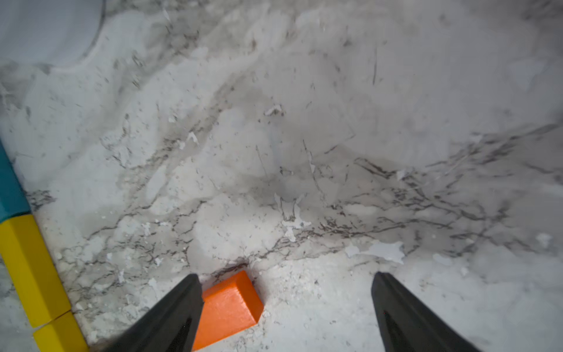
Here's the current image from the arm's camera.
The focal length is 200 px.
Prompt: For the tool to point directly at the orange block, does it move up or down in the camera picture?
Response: down

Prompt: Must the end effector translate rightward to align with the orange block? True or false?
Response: false

